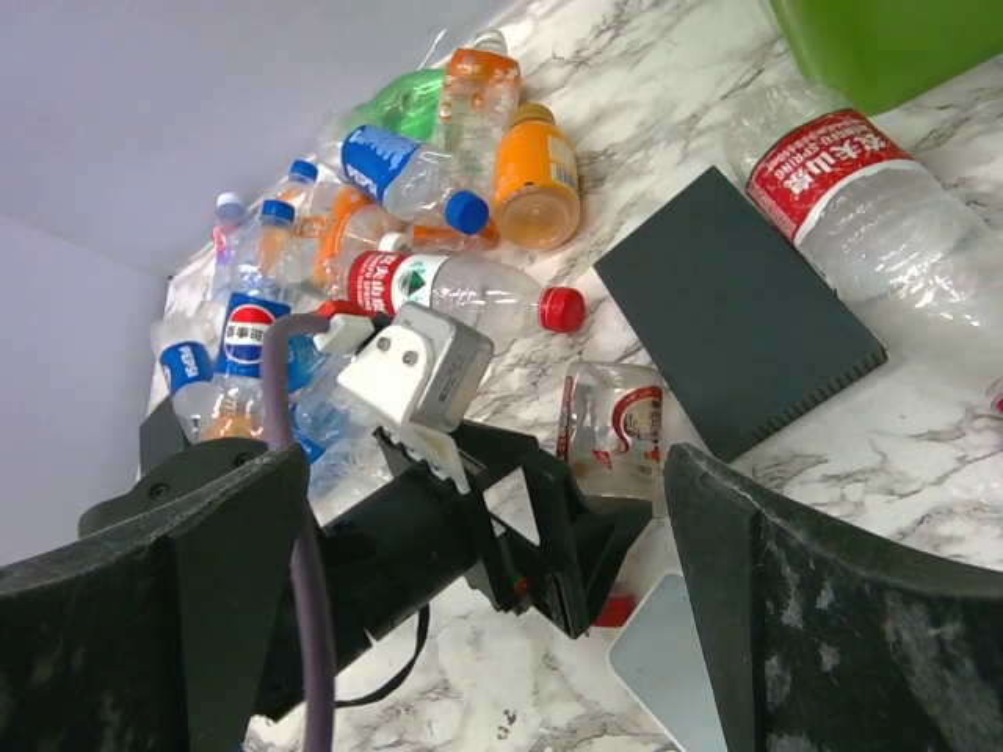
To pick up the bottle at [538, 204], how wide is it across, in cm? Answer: 5.9 centimetres.
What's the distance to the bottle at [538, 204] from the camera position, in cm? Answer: 43.6 centimetres.
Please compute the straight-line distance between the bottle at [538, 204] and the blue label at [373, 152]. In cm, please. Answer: 17.2 centimetres.
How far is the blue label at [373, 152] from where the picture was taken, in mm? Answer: 519 millimetres.
